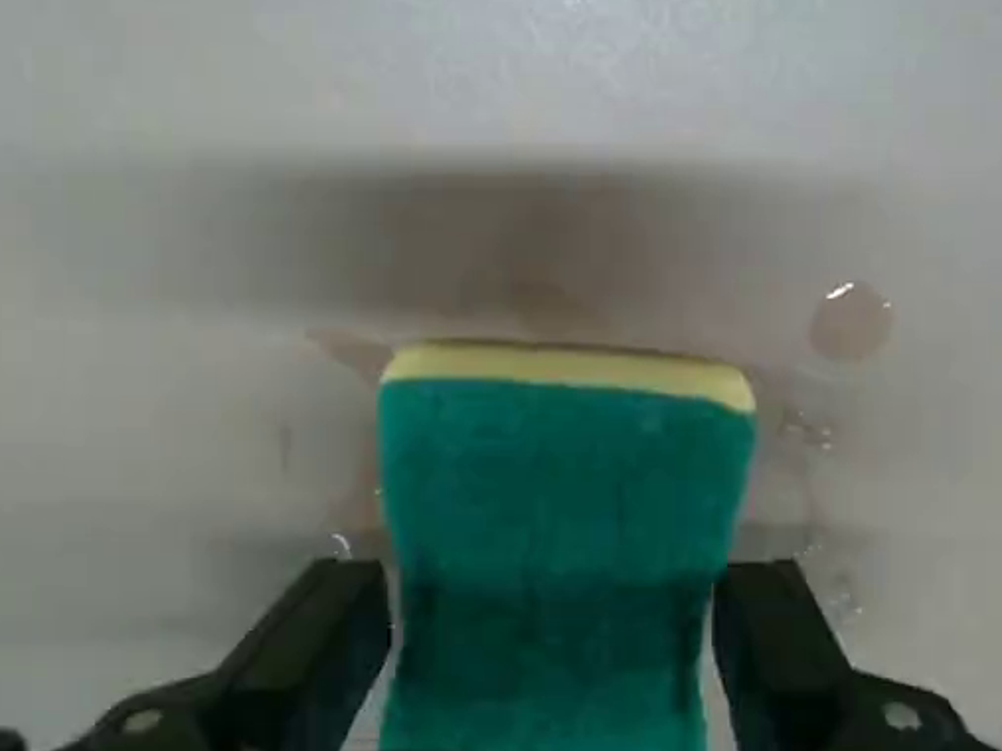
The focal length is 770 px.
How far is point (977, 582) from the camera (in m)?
0.181
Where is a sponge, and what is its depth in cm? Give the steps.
Position in the image: (564, 487)
Edge pixels: (402, 573), (712, 579)
Size in pixels = √((712 − 402)² + (579 − 573)²) = 310 px
Actual size ≈ 5.8 cm
Distance from the camera = focal length × actual size / size in pixels = 770 × 5.8 / 310 = 14.4 cm
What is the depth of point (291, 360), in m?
0.159
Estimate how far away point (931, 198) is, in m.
0.156
